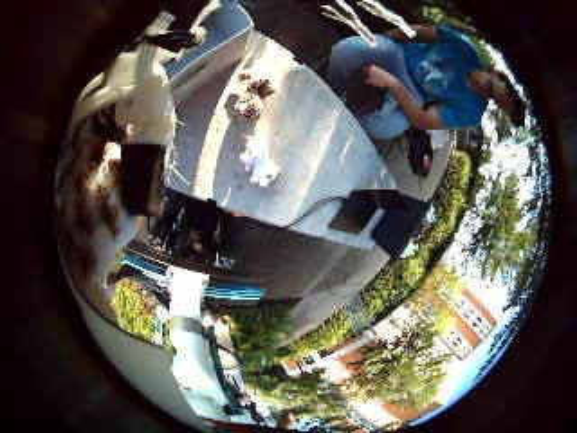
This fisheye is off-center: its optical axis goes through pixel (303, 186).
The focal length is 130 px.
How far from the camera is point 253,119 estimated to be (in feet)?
1.22

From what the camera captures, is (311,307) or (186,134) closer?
(186,134)

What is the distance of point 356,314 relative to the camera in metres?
3.46

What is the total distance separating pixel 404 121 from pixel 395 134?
0.268 ft

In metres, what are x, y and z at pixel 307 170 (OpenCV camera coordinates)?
(0.023, -0.117, 0.535)

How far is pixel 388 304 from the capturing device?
10.309 feet

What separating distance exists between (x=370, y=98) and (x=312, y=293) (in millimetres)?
2904

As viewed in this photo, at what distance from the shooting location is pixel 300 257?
157.1 centimetres

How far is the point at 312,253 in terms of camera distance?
1.65 meters

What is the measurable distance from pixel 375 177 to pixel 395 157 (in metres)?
1.31

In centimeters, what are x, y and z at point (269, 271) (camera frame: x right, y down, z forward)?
(-37.4, 83.5, 145.6)

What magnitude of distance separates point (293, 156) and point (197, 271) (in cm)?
49.4

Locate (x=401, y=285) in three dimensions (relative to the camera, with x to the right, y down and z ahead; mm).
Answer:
(3076, 2650, 3101)

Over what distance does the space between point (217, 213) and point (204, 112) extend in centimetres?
47.6

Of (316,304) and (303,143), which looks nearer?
(303,143)

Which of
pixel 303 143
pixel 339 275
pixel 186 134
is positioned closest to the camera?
pixel 186 134

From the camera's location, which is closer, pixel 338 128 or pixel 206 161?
pixel 206 161

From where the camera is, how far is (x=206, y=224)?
597mm

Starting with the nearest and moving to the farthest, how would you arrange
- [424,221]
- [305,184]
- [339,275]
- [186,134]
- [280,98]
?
[186,134] → [280,98] → [305,184] → [424,221] → [339,275]

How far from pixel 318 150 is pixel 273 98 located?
0.26 meters

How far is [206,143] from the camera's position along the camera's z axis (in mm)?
340

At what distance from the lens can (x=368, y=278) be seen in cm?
342.0

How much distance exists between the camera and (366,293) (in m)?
3.71
